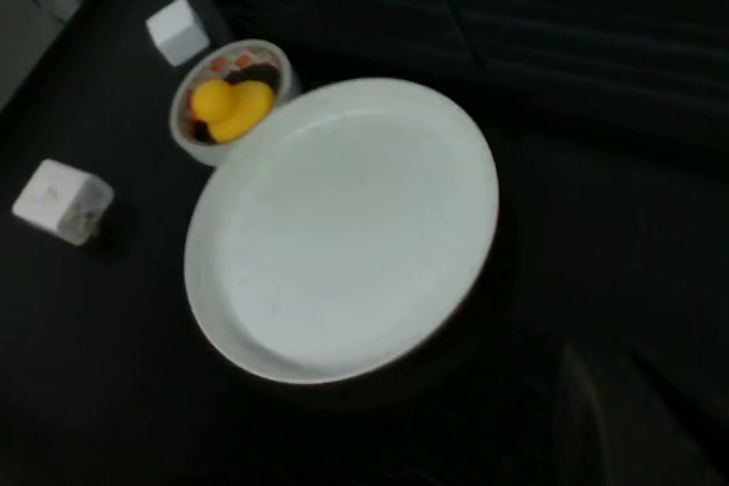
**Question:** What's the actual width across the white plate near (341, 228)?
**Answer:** 185 millimeters.

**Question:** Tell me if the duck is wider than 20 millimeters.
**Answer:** Yep.

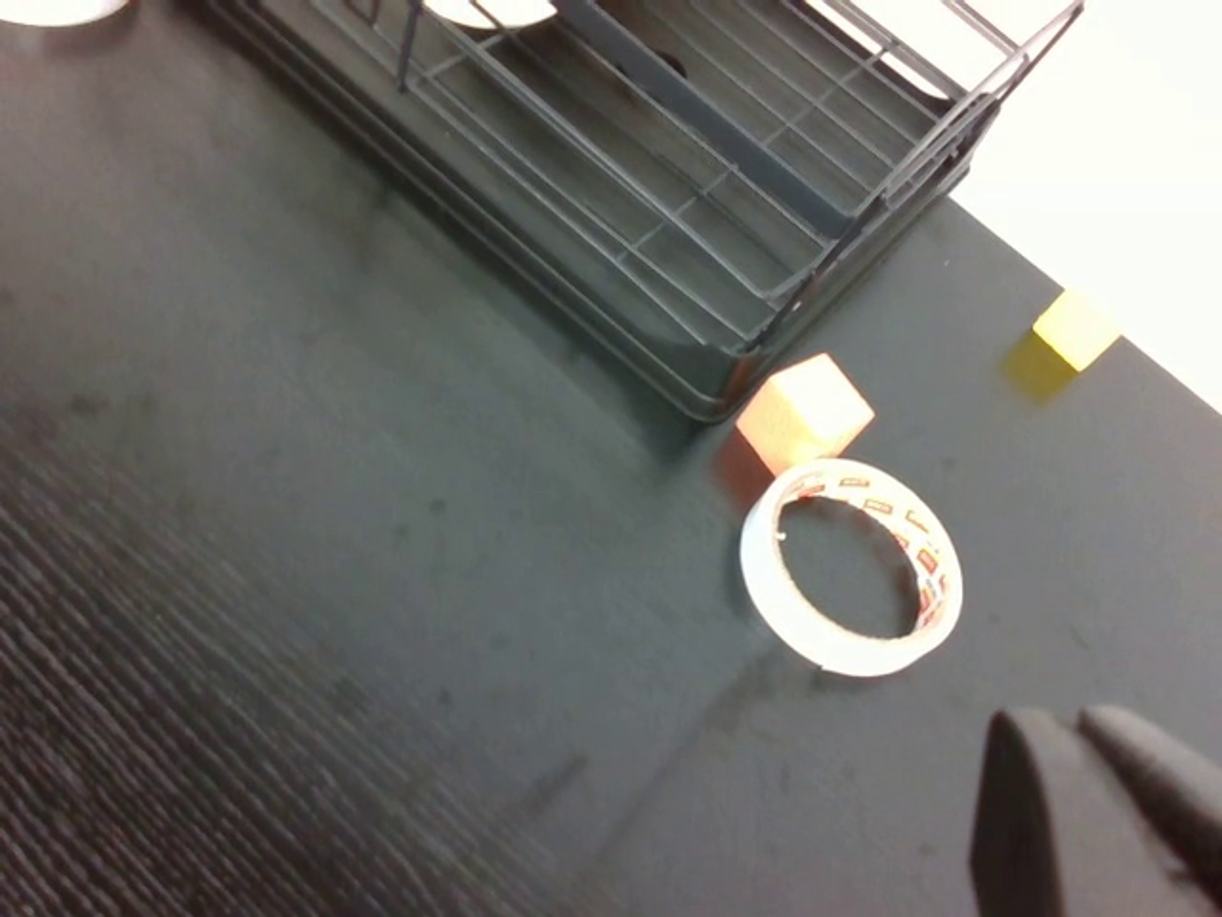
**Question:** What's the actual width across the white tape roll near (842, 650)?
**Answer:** 93 millimeters.

